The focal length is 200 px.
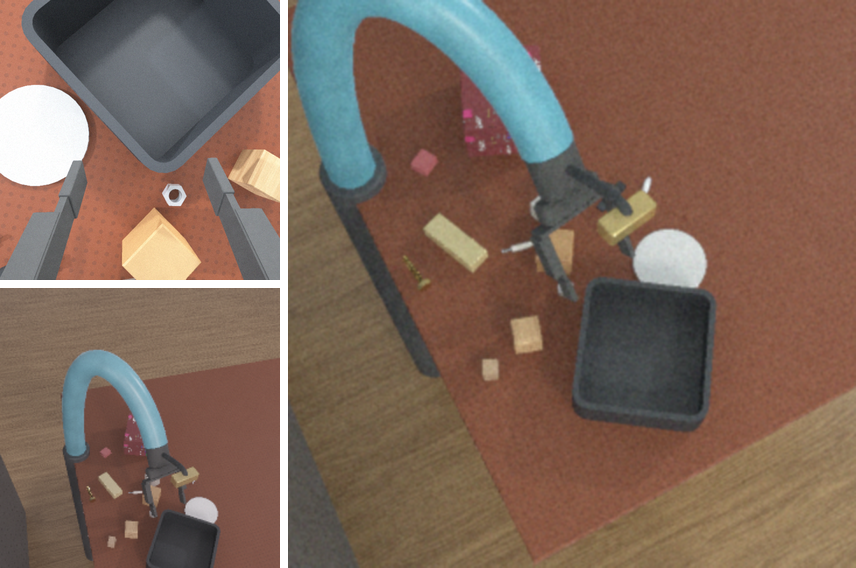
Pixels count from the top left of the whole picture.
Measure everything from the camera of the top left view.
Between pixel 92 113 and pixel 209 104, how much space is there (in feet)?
0.394

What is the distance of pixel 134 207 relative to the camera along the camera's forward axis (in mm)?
197

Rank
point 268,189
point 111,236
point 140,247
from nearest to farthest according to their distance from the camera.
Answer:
1. point 140,247
2. point 268,189
3. point 111,236

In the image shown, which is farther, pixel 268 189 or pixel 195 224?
pixel 195 224

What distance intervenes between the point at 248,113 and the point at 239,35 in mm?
81

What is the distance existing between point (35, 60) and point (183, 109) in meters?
0.155

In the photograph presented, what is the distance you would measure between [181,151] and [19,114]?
155 millimetres

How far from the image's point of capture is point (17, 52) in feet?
0.636

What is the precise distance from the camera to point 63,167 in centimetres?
18.9

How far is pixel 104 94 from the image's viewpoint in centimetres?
19.6

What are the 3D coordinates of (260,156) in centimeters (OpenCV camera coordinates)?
(10.7, 1.4, 17.6)

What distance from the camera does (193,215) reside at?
20.1 centimetres

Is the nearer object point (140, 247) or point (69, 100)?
point (140, 247)

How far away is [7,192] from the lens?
0.615 ft

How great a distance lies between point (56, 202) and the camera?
0.191 metres

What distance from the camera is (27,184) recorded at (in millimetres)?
185

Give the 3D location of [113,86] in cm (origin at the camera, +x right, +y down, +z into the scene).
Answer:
(-2.7, -5.3, 19.7)

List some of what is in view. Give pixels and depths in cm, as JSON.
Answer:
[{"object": "nut", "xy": [179, 197], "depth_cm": 19.5}, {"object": "bin", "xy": [159, 65], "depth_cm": 20.2}, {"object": "block", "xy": [157, 251], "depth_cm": 15.3}, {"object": "coaster", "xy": [40, 134], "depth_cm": 18.8}, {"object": "cube", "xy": [258, 173], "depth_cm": 17.3}]
